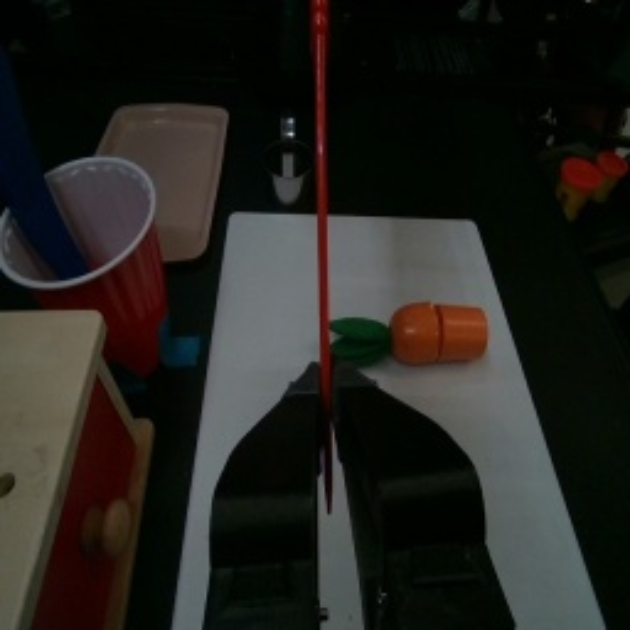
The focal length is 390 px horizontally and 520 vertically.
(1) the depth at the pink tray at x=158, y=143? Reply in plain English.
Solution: Approximately 48.2cm.
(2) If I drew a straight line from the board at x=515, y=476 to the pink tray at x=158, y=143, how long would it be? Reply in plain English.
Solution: They're about 47.3cm apart.
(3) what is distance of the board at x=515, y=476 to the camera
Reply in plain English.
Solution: The board at x=515, y=476 sits about 29.8cm away.
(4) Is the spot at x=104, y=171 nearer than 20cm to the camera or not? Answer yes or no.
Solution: no
